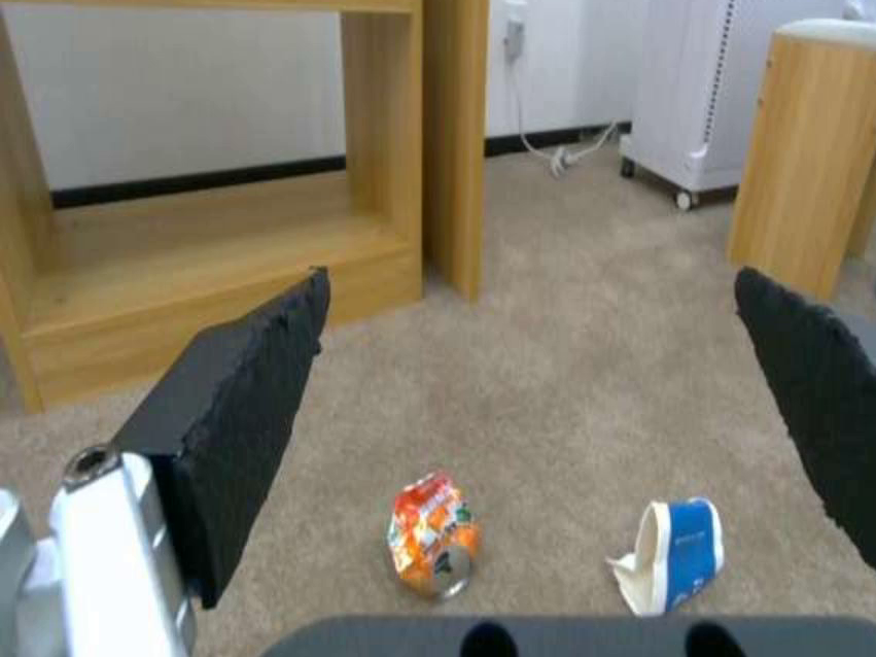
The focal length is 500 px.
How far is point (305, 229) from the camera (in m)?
0.948
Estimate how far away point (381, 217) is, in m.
1.012
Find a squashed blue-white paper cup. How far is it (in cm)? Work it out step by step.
Position in the image: (675, 553)
Edge pixels: (618, 590), (717, 513)
Apparent span = sqrt((717 - 618)^2 + (590 - 513)^2) = 125 px
Actual span: about 13.0 cm
Distance = focal length * actual span / apparent span = 500 * 13.0 / 125 = 52.0 cm
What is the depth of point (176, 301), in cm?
73.8
